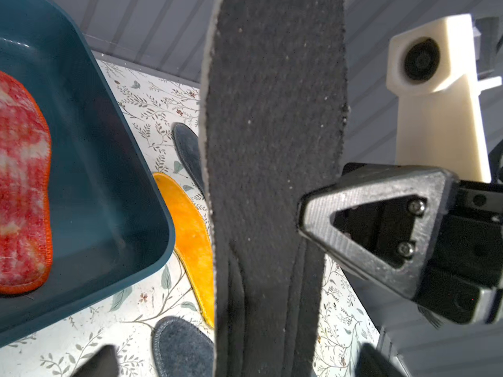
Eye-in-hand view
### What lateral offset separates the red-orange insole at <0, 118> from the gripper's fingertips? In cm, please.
left 23.9 cm

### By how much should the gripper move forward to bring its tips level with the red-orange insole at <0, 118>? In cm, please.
21.7 cm

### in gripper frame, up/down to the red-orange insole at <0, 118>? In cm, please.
up 4.3 cm

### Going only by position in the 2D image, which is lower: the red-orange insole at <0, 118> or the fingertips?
the fingertips

